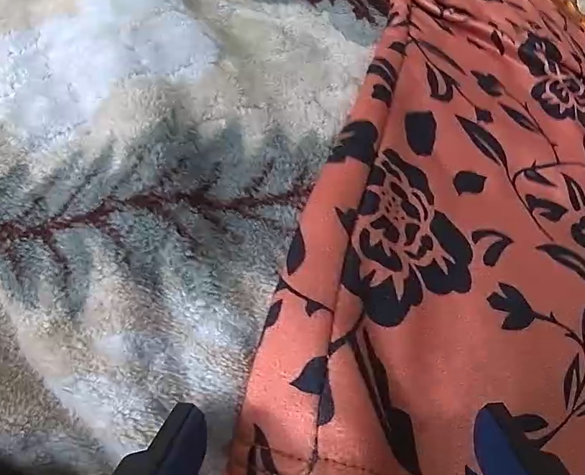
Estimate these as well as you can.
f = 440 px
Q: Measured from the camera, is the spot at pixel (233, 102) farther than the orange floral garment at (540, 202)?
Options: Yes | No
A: No
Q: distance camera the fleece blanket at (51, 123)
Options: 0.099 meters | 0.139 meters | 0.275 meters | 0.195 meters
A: 0.139 meters
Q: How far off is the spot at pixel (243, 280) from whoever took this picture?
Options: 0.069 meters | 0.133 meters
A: 0.133 meters
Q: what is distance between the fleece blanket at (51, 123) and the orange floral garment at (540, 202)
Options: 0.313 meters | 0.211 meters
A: 0.211 meters
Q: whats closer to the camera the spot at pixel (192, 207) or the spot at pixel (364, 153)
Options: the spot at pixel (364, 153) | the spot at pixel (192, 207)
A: the spot at pixel (192, 207)
